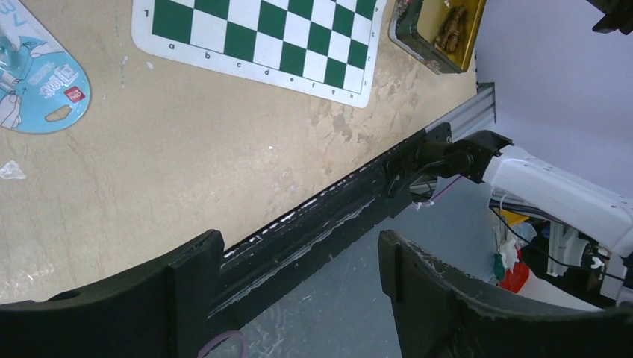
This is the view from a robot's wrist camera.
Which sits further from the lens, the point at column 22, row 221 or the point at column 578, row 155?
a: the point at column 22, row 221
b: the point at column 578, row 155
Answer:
b
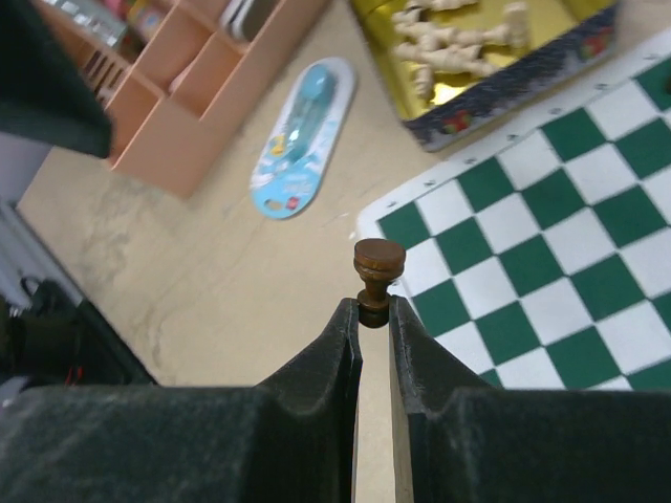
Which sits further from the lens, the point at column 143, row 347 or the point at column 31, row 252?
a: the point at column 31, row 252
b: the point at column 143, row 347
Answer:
a
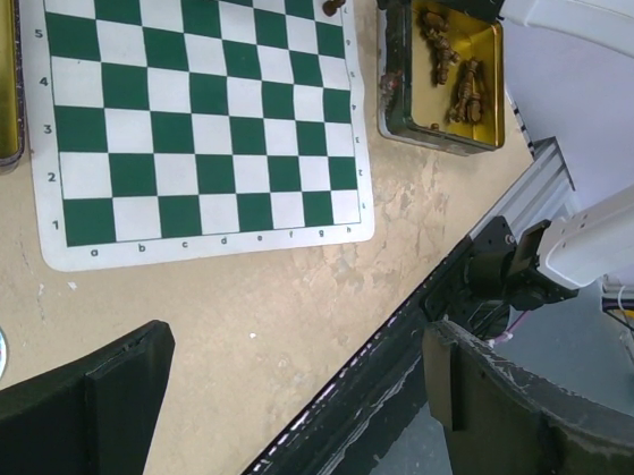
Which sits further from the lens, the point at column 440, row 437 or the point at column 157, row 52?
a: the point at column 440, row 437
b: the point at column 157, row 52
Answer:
a
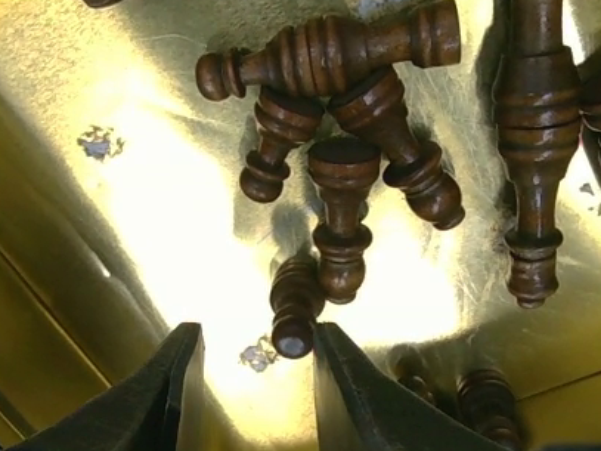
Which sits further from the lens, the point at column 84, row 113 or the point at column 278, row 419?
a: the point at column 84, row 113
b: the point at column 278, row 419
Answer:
b
